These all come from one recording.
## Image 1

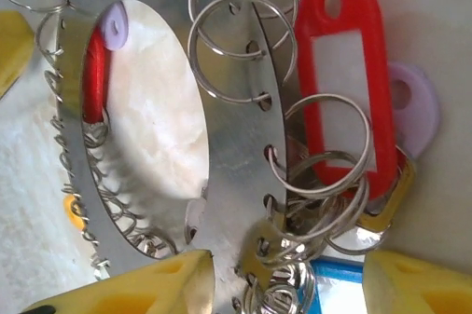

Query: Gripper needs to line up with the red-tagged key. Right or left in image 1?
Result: left
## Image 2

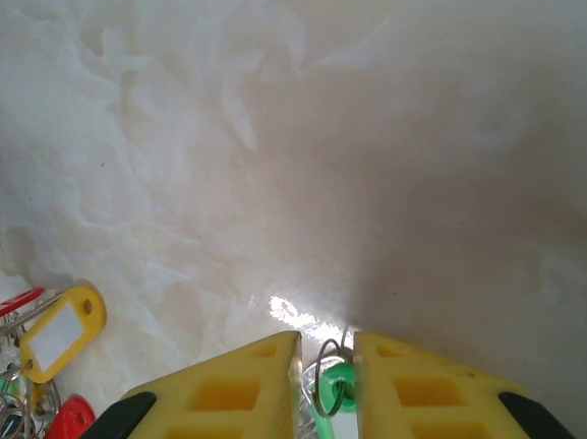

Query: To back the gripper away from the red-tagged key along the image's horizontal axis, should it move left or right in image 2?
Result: right
